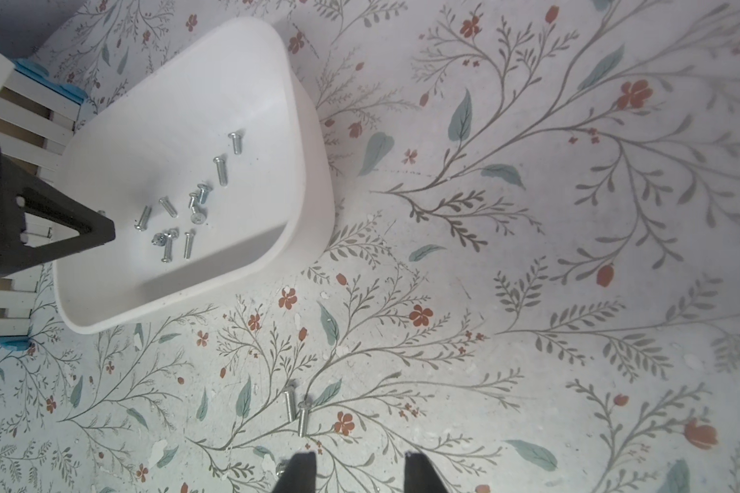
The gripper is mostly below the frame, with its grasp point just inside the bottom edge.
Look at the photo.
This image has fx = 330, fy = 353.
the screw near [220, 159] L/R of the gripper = Left
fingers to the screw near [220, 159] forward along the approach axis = 9 inches
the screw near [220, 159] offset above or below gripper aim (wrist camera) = 2 inches up
